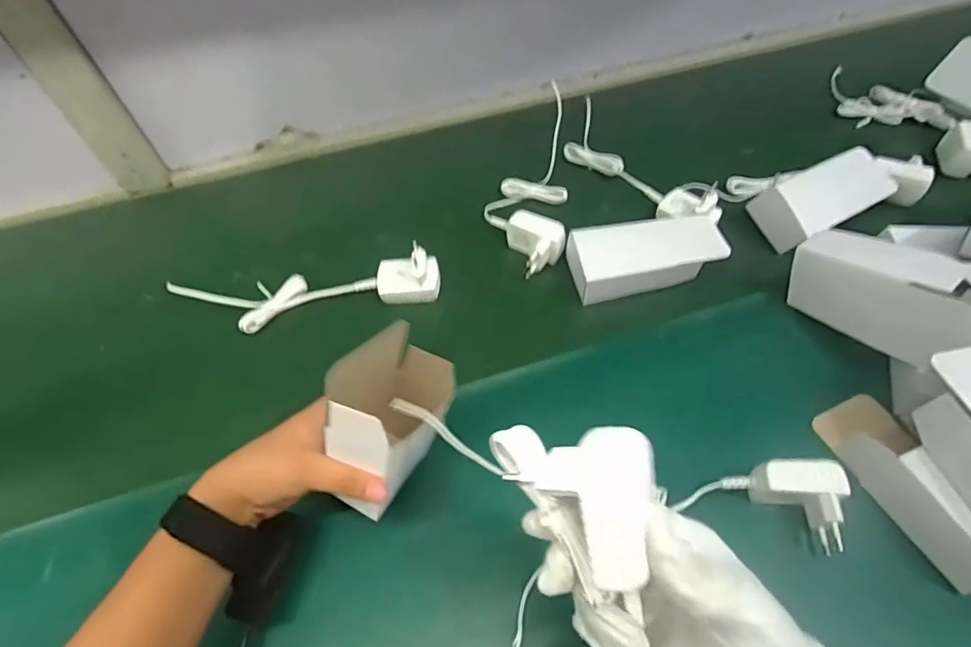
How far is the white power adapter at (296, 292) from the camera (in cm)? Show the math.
Edges: (185, 297), (435, 257)
Actual size ≈ 24.9 cm
Apparent size = √((435 - 185)² + (297 - 257)²) = 253 px
Focal length ≈ 510 px
Depth = focal length · actual size / apparent size = 510 · 24.9 / 253 = 50.2 cm
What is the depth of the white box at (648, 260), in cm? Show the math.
Edges: (569, 270), (723, 235)
Actual size ≈ 15.8 cm
Apparent size = √((723 - 569)² + (270 - 235)²) = 158 px
Depth = focal length · actual size / apparent size = 510 · 15.8 / 158 = 51.0 cm
